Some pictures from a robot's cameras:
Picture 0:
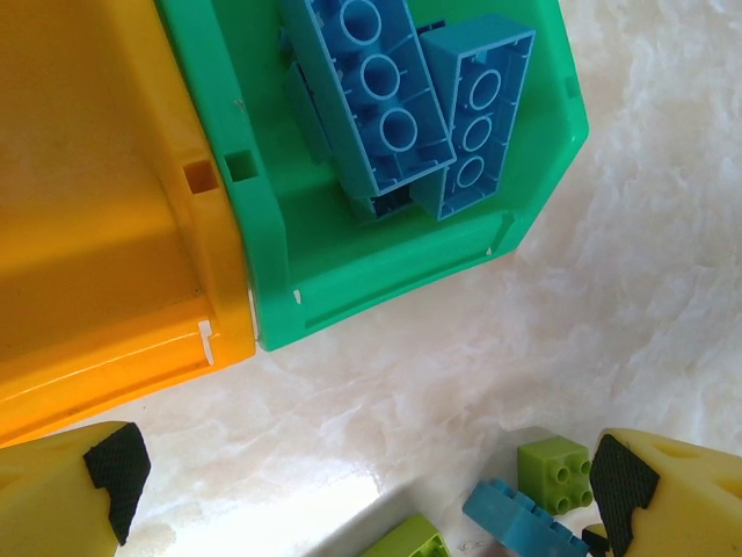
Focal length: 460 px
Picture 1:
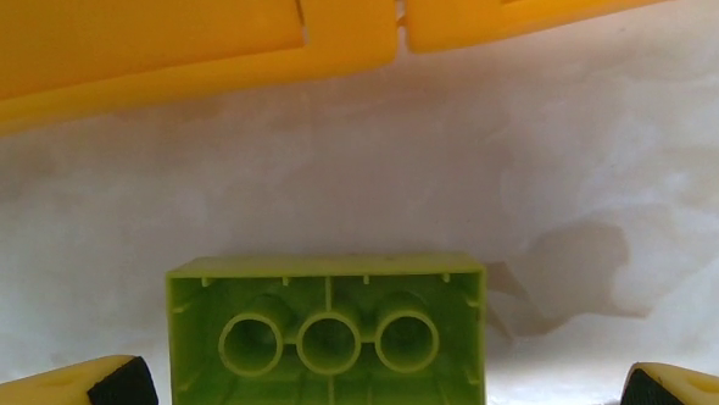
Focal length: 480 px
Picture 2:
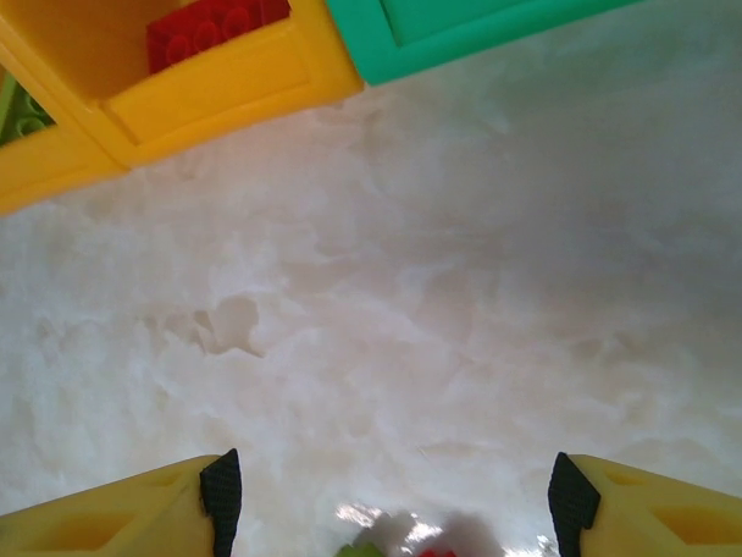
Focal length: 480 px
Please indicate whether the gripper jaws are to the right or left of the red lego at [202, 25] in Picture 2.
right

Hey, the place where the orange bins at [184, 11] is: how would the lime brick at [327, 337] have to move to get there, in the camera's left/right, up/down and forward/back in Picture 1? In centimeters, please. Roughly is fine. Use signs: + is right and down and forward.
(-2, -6, -3)

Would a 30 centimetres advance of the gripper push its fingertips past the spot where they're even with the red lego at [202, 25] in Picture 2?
yes

